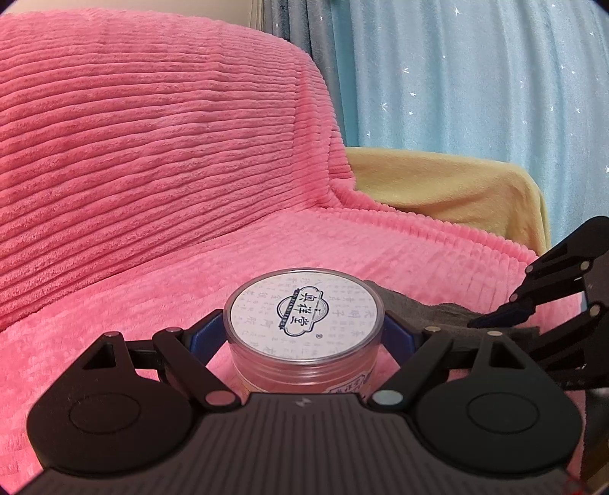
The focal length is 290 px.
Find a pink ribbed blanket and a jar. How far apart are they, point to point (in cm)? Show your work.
Pink ribbed blanket: pixel (174, 160), depth ≈ 36.1 cm
Jar: pixel (303, 330), depth ≈ 12.7 cm
Gap across the image ≈ 24.9 cm
Depth gap = 36.1 - 12.7 = 23.4 cm
Total distance = sqrt(gap across the image^2 + depth gap^2) = sqrt(24.9^2 + 23.4^2) = 34.2 cm
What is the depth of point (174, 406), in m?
0.06
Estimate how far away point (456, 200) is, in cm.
55.0
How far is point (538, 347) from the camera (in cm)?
12.2
